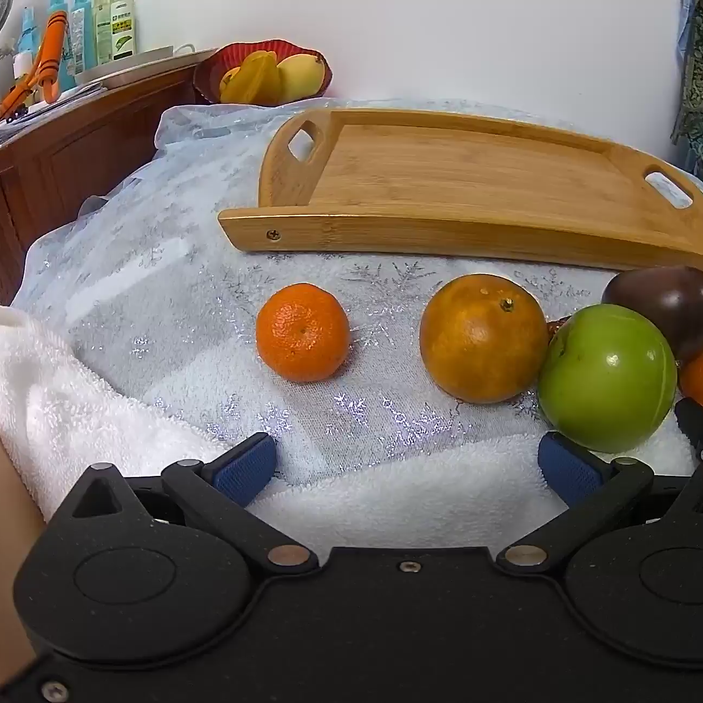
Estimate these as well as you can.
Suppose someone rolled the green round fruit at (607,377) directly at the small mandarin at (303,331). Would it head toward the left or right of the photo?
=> left
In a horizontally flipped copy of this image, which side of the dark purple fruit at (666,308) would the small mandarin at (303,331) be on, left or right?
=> right
